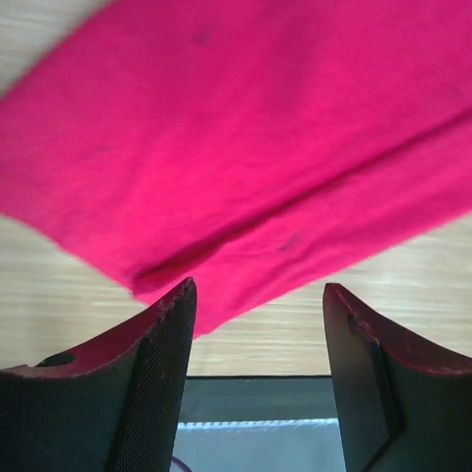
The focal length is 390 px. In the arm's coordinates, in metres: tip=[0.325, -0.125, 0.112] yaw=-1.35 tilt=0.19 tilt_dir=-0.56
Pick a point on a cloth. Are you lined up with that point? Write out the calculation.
Cloth: pixel (238, 145)
Spot straight below the gripper: (241, 160)
Gap right in the picture ≈ -0.002 m
Gap up in the picture ≈ 0.011 m
Picture right, in the arm's axes = (cos(yaw), sin(yaw)) = (cos(-1.35), sin(-1.35)) = (0.219, -0.976)
Picture up, in the arm's axes = (-sin(yaw), cos(yaw)) = (0.976, 0.219)
Move = gap right * picture right + gap up * picture up = -0.002 * (0.219, -0.976) + 0.011 * (0.976, 0.219) = (0.010, 0.004) m
New position = tip + move = (0.325, -0.125) + (0.010, 0.004) = (0.335, -0.121) m
Distance to move = sqrt(0.010^2 + 0.004^2) = 0.011 m
Lined up (within 0.02 m)? 0.011 < 0.02, so yes
